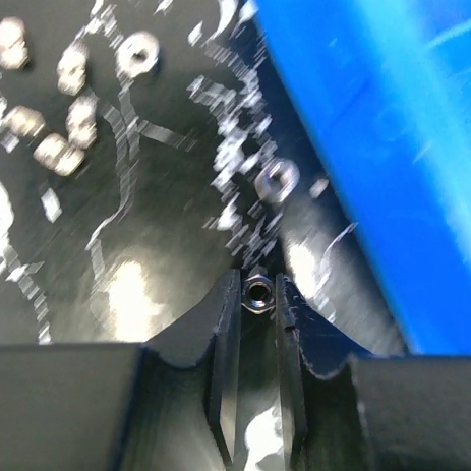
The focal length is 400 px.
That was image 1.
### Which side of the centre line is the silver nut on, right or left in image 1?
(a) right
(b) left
b

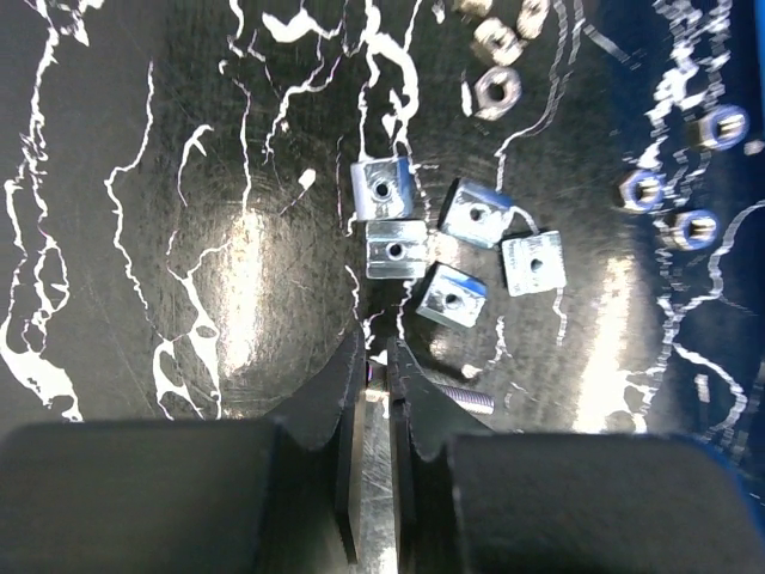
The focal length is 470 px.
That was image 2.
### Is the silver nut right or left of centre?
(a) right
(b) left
a

